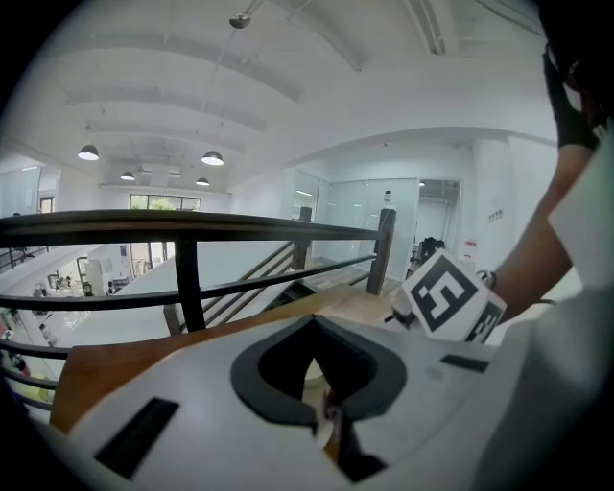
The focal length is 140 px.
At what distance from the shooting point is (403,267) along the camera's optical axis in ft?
9.278

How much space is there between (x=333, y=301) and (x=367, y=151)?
381.0 centimetres

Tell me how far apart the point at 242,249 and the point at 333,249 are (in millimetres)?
2841

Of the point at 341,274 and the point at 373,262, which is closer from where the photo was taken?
the point at 373,262

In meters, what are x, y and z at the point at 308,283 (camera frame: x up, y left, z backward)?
(-0.682, -0.016, -2.494)

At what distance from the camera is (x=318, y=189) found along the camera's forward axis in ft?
13.149

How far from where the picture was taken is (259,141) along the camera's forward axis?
348.4cm

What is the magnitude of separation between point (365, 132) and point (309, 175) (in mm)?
2358

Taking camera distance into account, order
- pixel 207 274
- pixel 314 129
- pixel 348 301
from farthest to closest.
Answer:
1. pixel 314 129
2. pixel 207 274
3. pixel 348 301

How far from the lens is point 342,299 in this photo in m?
0.562

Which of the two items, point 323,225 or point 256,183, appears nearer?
point 323,225

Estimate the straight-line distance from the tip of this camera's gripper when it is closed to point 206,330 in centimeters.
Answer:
36.9

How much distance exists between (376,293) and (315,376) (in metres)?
1.550

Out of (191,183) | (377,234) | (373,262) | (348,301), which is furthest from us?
(191,183)

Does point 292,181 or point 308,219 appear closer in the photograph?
point 308,219

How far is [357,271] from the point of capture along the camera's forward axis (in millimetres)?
3519

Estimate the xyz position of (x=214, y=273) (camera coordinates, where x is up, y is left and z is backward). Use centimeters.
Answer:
(-36.7, 117.4, -162.6)

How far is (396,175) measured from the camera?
9.145ft

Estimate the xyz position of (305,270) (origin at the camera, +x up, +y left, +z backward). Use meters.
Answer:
(-0.123, 0.009, -0.672)

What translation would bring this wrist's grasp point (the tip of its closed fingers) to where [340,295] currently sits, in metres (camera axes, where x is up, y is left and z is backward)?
(-0.166, -0.132, -0.483)

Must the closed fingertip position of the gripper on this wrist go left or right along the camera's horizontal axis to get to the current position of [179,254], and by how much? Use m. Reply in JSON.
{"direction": "left", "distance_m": 0.338}

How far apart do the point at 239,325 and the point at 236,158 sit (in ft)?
19.266

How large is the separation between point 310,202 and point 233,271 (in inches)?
112.14

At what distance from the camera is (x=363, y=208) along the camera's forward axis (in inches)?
137.53

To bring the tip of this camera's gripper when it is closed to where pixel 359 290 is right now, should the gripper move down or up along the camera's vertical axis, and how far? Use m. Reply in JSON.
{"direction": "down", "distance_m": 0.168}

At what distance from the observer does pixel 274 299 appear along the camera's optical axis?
222.2 centimetres

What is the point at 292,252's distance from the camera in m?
2.447
